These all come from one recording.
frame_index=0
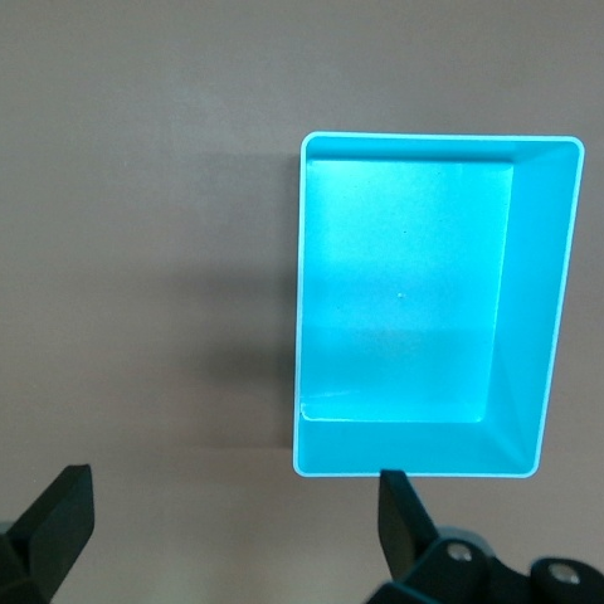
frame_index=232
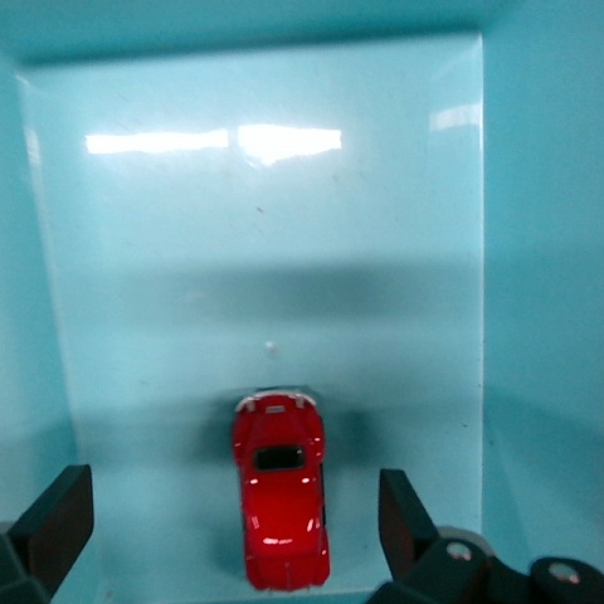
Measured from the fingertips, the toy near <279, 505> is 7.2cm away.
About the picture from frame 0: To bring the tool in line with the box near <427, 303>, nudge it right.
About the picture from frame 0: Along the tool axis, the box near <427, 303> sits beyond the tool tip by 38.2cm.
